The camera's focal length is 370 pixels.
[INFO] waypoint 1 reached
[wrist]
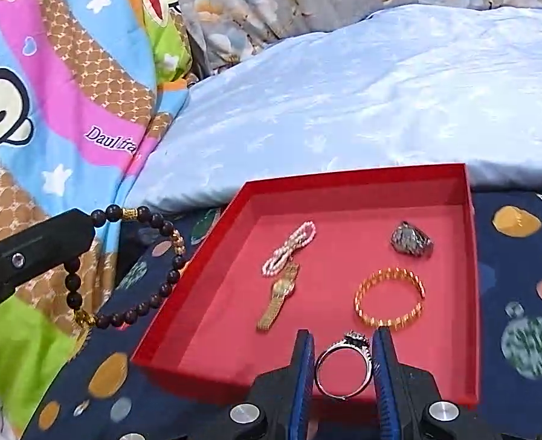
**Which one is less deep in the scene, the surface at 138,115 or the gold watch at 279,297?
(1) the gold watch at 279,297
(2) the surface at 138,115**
1

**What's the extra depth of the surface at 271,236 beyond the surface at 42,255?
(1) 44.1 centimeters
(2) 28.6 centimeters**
2

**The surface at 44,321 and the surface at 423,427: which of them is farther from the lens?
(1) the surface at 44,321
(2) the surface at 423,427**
1

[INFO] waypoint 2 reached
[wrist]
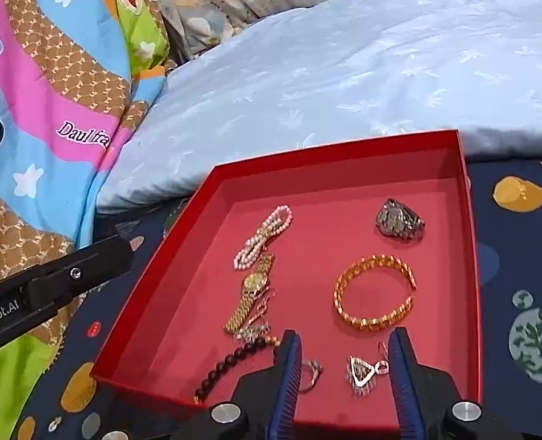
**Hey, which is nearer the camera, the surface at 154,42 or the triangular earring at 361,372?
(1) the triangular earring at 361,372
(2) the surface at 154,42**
1

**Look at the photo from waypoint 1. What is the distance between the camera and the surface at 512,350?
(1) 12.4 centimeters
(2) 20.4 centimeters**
2

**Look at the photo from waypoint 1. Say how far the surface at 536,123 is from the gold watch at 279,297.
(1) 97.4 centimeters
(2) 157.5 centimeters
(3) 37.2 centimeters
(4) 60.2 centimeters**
3

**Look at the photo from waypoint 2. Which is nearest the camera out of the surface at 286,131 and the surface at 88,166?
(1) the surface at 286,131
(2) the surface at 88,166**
1

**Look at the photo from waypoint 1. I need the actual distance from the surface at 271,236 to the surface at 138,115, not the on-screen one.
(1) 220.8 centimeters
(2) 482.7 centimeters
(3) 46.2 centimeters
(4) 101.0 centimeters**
3

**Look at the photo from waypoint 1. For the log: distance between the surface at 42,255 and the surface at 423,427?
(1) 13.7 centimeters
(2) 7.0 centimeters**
1

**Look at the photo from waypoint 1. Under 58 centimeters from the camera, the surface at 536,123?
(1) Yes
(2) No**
1

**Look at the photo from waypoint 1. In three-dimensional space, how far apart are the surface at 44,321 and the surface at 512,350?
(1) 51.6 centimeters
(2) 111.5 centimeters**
1

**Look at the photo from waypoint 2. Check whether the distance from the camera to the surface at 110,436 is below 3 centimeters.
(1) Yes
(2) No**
2

